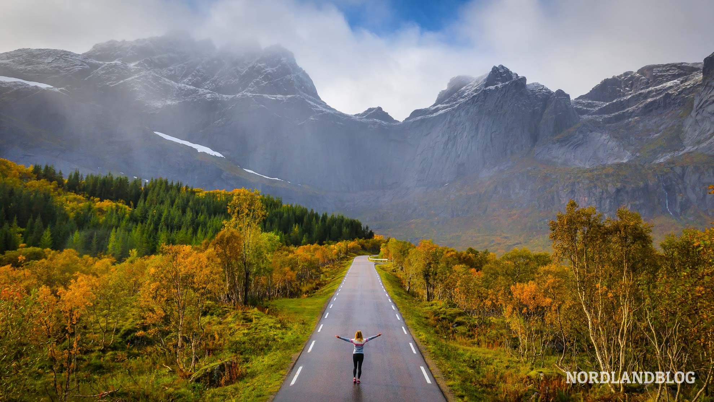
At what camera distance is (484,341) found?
105 feet

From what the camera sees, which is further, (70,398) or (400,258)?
(400,258)

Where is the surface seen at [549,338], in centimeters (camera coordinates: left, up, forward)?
(-2271, -1627, 3784)

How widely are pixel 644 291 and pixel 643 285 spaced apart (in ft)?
2.28

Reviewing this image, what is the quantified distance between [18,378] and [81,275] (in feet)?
94.3

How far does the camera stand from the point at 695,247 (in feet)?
47.2

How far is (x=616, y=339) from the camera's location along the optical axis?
70.7 feet

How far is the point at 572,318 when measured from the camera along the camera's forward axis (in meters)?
29.6

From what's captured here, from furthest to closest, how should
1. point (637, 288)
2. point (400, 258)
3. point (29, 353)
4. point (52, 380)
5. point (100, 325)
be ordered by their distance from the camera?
point (400, 258) → point (100, 325) → point (52, 380) → point (637, 288) → point (29, 353)

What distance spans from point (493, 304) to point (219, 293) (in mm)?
39199

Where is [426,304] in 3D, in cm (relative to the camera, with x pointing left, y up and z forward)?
(-878, -1309, 4069)

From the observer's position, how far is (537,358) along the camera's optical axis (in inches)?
1355

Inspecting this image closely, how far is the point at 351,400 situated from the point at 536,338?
39.3 metres

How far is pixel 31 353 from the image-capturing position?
12.9 metres

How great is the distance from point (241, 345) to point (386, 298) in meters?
20.9

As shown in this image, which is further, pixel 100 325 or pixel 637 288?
pixel 100 325

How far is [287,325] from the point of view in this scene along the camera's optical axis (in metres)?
27.3

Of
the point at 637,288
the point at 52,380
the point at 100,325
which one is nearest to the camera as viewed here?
the point at 637,288

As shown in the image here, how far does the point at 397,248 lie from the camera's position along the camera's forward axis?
76.6 meters

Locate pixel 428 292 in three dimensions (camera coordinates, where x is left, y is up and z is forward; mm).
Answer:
(-11158, -14322, 50125)

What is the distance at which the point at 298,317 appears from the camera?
31.0 meters

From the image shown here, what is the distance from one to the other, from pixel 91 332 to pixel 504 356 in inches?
1335
